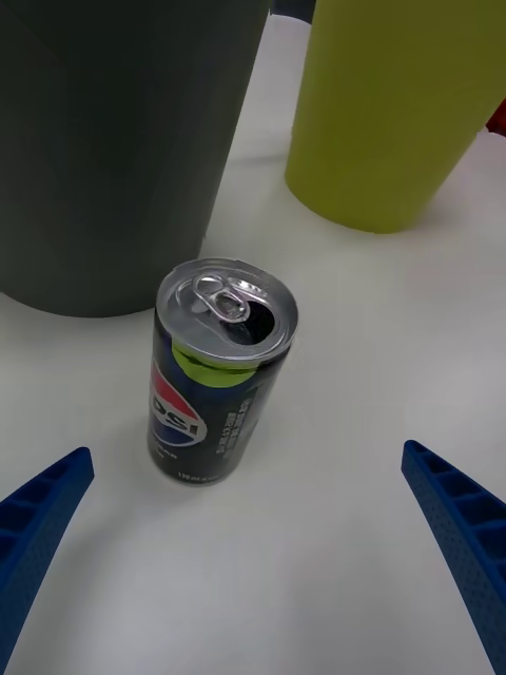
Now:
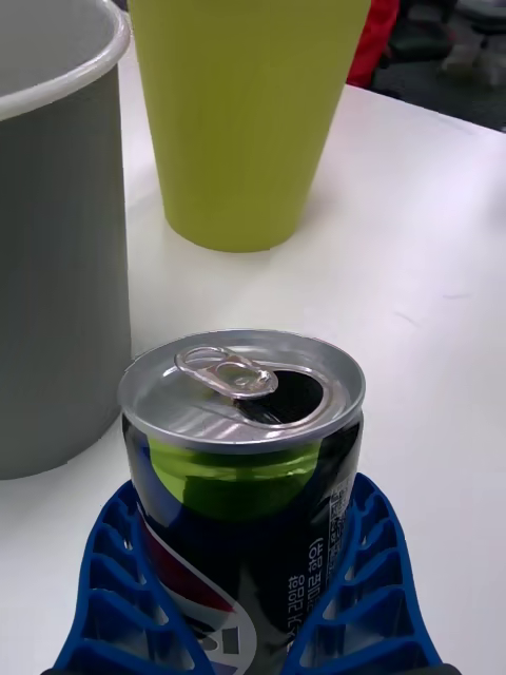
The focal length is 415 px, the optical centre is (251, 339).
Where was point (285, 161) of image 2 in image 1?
[424, 134]
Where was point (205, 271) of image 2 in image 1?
[301, 227]
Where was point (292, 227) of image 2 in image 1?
[405, 220]
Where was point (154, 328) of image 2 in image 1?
[232, 251]
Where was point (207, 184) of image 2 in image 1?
[336, 136]
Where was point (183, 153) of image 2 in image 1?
[325, 97]
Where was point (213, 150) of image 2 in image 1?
[355, 98]
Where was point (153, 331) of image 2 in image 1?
[229, 253]
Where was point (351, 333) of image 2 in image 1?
[432, 332]
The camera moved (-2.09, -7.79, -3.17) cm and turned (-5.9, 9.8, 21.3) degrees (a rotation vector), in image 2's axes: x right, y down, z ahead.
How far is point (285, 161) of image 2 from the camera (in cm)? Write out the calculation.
Same point in image 1: (424, 134)
Lens distortion: small
Corrected for the turn = (424, 134) rotated by (5.9, -9.8, -21.3) degrees = (261, 50)
Parallax in y = 50 - 161 = -111 px
Pixels from centre = 50 - 339 = -289 px
Depth = (focal length * move down - pixels from centre * move ahead) / parallax = (415 * (-7.79) - (-289) * (-3.17)) / (-111) = (-3232.85 - 916.13) / (-111) = -4148.98 / (-111) = 37.4 cm
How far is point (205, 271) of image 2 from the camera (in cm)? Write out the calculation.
Same point in image 1: (301, 227)
Lens distortion: small
Corrected for the turn = (301, 227) rotated by (5.9, -9.8, -21.3) degrees = (178, 182)
Parallax in y = 182 - 271 = -89 px
Pixels from centre = 182 - 339 = -157 px
Depth = (focal length * move down - pixels from centre * move ahead) / parallax = (415 * (-7.79) - (-157) * (-3.17)) / (-89) = (-3232.85 - 497.69) / (-89) = -3730.54 / (-89) = 41.9 cm
